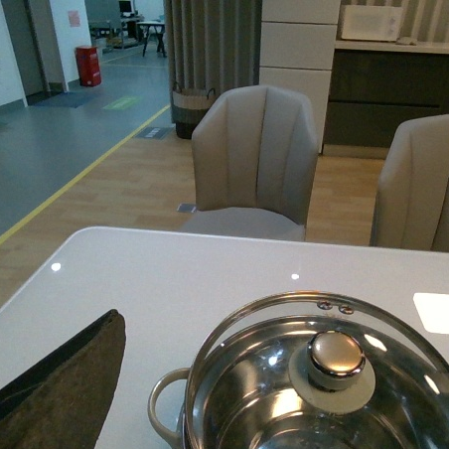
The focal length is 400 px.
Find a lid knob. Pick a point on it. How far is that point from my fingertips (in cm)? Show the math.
Where the fingertips would meet: pixel (285, 327), depth ≈ 10.2 cm
Lid knob: pixel (337, 359), depth ≈ 30.1 cm
Ahead = object depth − fingertip depth = 30.1 − 10.2 = 19.9 cm
Right of the fingertips ≈ 5.7 cm
Down from the fingertips ≈ 6.6 cm
Total distance = √(ahead² + right² + down²) = √(19.9² + 5.7² + 6.6²) = 21.7 cm
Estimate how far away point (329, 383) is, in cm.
29.8
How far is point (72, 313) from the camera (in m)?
0.64
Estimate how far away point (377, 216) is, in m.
1.18
